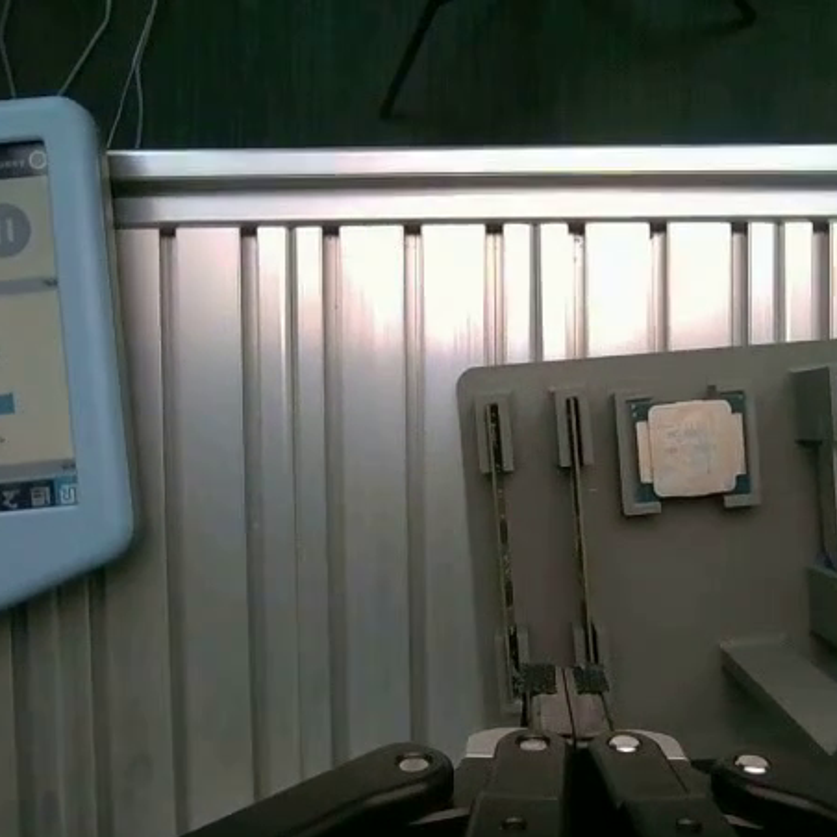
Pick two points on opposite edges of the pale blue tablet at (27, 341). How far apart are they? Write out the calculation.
Actual size ≈ 22.3 cm
Opposite edges: (27, 99), (27, 599)
Apparent size = 599 - 99 = 500 px
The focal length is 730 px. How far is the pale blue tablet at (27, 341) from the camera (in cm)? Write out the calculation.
Distance = focal length × actual size / apparent size = 730 × 22.3 / 500 = 32.6 cm
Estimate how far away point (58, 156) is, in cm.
32.2
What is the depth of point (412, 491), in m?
0.356
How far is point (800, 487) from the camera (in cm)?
34.9
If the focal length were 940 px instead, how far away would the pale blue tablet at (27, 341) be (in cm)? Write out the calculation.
Distance = focal length × actual size / apparent size = 940 × 22.3 / 500 = 41.9 cm
